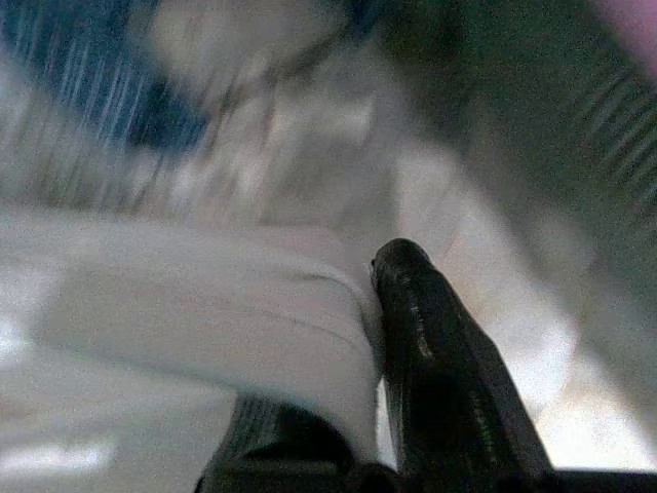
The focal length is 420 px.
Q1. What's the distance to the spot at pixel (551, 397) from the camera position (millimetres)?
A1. 663

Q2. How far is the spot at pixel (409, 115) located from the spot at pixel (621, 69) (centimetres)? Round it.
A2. 53

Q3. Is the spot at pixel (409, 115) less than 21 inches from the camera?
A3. Nope

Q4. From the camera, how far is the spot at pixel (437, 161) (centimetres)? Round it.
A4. 86

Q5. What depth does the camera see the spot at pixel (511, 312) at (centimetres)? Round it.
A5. 73

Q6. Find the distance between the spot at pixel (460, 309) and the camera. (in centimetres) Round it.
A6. 7

